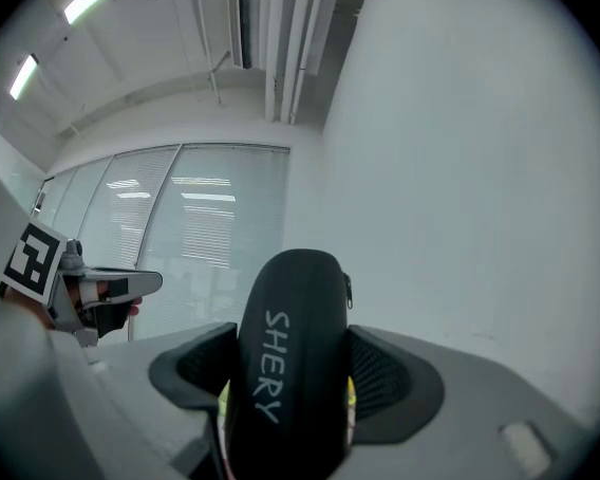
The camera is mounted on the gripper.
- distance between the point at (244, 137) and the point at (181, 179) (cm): 68.5
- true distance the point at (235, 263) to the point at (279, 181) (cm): 71.8
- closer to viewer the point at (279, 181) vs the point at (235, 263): point at (235, 263)
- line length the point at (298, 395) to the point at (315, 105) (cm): 232.0
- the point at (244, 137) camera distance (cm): 131.9
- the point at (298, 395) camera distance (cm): 6.1
